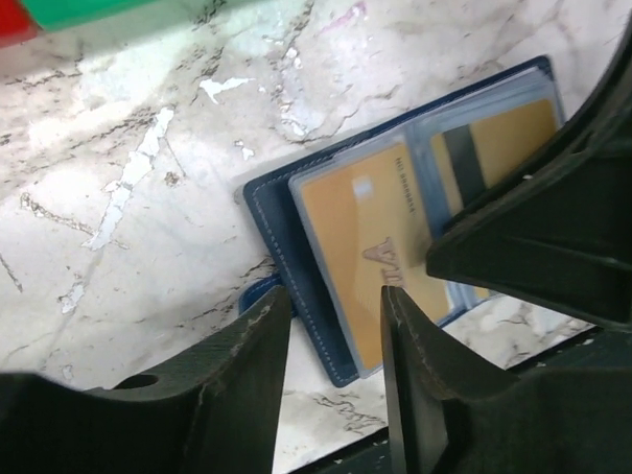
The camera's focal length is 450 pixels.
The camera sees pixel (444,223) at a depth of 8.1 inches.
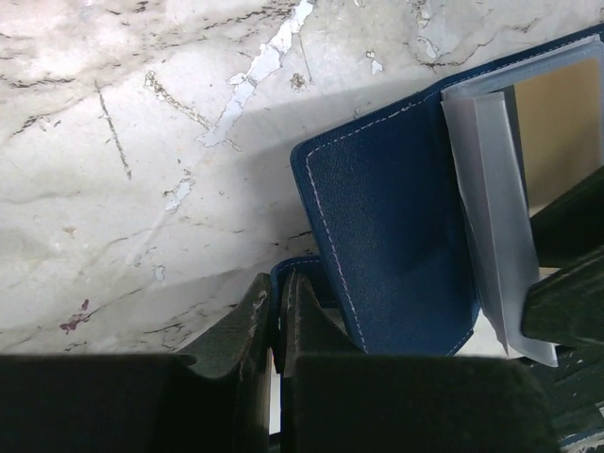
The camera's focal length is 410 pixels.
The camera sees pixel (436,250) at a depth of 6.1 inches.
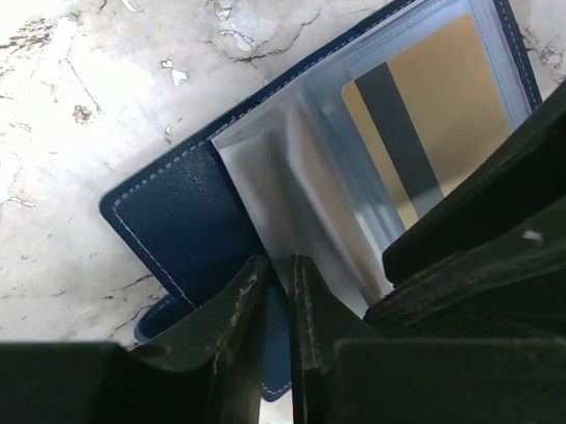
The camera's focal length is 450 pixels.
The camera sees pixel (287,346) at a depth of 6.8 inches.
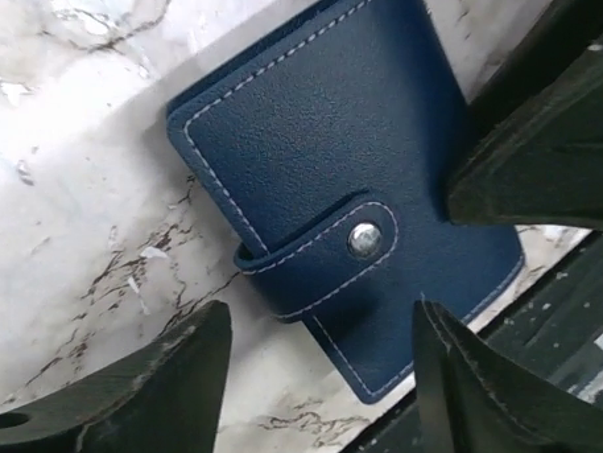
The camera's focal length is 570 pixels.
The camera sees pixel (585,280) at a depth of 9.1 inches.
